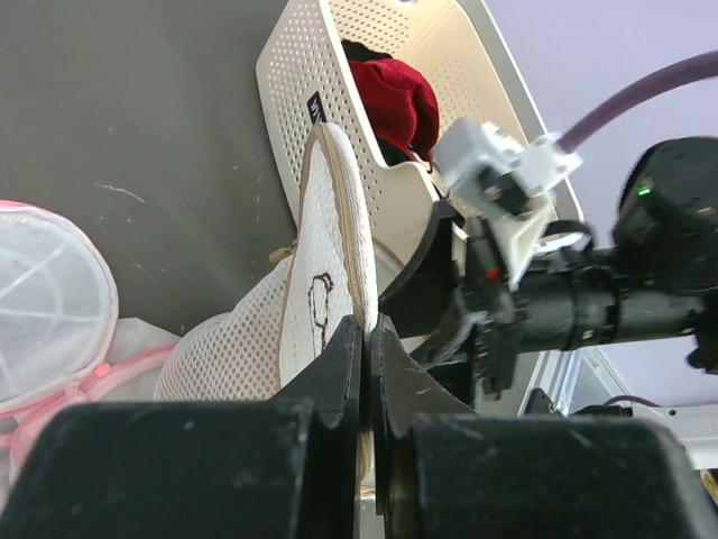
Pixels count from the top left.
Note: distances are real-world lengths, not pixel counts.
**Question:** Straight-line distance, point (406, 61) to point (108, 61)?
**Answer:** About 38.6 centimeters

**Question:** Straight-line distance, point (599, 57) to point (175, 136)?
**Answer:** About 54.7 centimeters

**Question:** Straight-line distance, point (531, 273) to point (661, 289)?
**Answer:** About 6.4 centimeters

**Question:** what is distance of point (406, 61) to the camera
**Answer:** About 63.0 centimeters

**Question:** Figure out the depth difference between point (108, 61) and the closer point (531, 273)
**Answer:** About 18.3 centimeters

**Question:** Which is the closer of the two, point (599, 57) or point (661, 289)?
**Answer:** Point (661, 289)

**Question:** Of point (175, 136) and point (309, 337), which has the smaller depth?
**Answer:** Point (309, 337)

